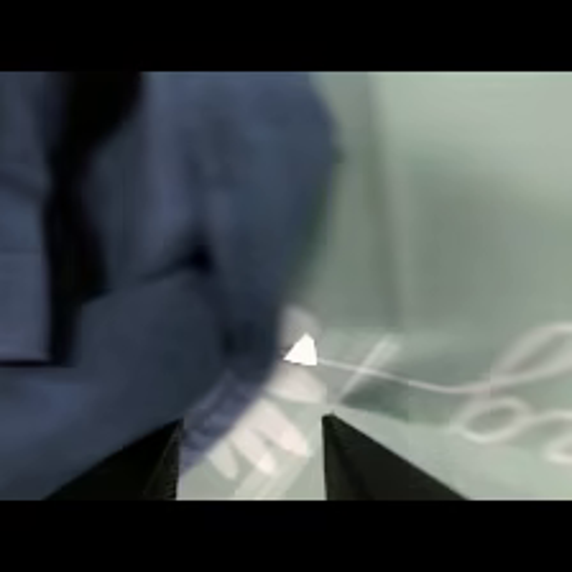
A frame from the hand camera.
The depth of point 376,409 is 16.7 centimetres.
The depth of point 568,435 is 14.0 centimetres.
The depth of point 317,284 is 15.6 centimetres.
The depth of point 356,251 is 14.5 centimetres.
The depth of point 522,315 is 13.1 centimetres.
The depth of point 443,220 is 12.9 centimetres.
